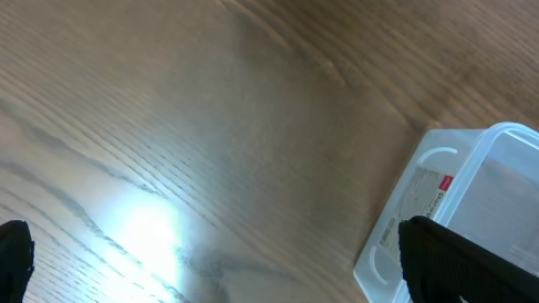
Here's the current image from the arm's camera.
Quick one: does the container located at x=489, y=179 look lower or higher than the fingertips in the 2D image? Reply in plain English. In the 2D image, the container located at x=489, y=179 appears higher than the fingertips.
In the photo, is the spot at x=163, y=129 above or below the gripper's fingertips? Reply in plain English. The spot at x=163, y=129 appears above the gripper's fingertips in the photo.
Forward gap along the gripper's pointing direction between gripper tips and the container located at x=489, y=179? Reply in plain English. Approx. 21.0 cm.
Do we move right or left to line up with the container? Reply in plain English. Pretty sure it's right.
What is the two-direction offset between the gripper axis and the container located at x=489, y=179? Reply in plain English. Shift 25.4 cm to the right and 14.2 cm down.
